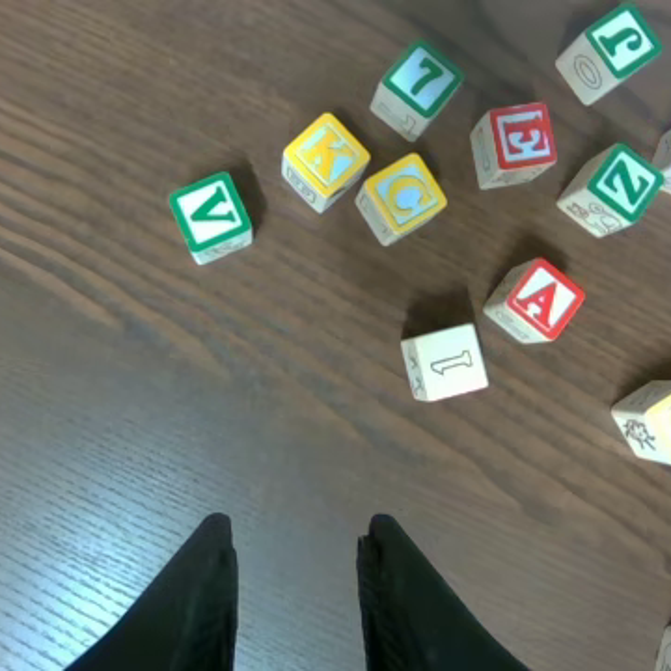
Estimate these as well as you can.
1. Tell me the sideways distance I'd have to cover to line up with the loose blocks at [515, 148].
0.105 meters right.
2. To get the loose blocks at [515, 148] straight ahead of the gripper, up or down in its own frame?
Up.
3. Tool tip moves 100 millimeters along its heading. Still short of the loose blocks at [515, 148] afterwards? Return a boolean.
True
